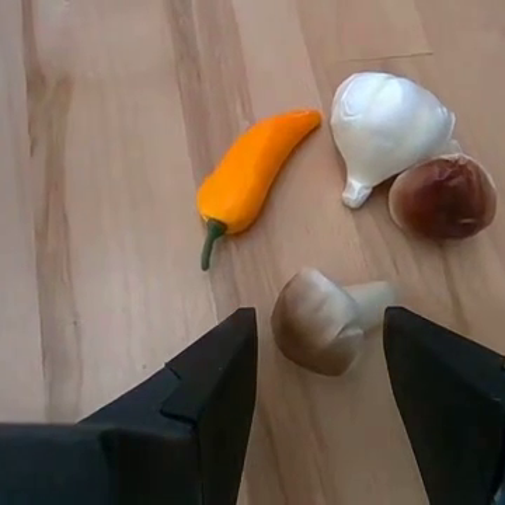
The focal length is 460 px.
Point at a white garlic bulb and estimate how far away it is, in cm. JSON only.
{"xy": [392, 119], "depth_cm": 11.9}
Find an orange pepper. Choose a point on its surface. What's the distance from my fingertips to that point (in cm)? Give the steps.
Where the fingertips would meet: at (320, 336), depth ≈ 11.0 cm
Orange pepper: at (233, 191), depth ≈ 12.7 cm
Ahead = object depth − fingertip depth = 12.7 − 11.0 = 1.7 cm
Right of the fingertips ≈ -2.3 cm
Down from the fingertips ≈ -3.7 cm
Total distance = √(ahead² + right² + down²) = √(1.7² + (-2.3)² + (-3.7)²) = 4.7 cm
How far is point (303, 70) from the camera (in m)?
0.157
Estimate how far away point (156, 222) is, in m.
0.133
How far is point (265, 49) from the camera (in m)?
0.158
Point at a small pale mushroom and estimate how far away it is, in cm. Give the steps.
Location: (326, 314)
Edges: (284, 288), (363, 336)
Apparent size = √((363 − 284)² + (336 − 288)²) = 92 px
True size ≈ 2.3 cm
Distance = focal length × true size ÷ apparent size = 460 × 2.3 ÷ 92 = 11.5 cm
